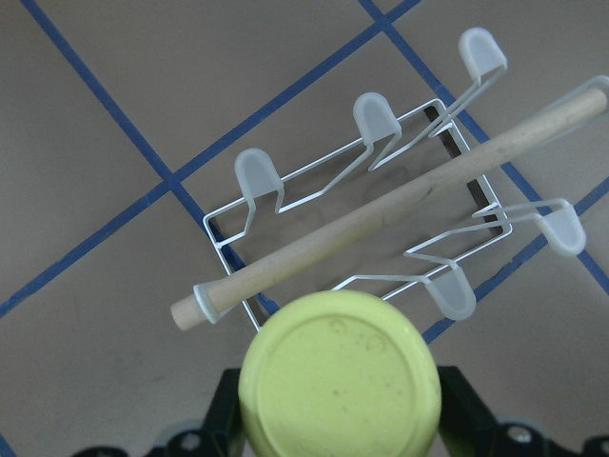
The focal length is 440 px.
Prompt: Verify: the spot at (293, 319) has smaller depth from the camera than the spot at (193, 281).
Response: Yep

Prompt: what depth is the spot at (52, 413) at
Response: 35 centimetres

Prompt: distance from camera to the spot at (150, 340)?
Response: 36 centimetres

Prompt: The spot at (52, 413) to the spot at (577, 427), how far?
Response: 43 centimetres

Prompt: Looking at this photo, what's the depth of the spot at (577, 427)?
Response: 37 centimetres

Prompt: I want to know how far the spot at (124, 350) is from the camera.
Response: 36 centimetres

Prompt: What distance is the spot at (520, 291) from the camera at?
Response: 38 centimetres

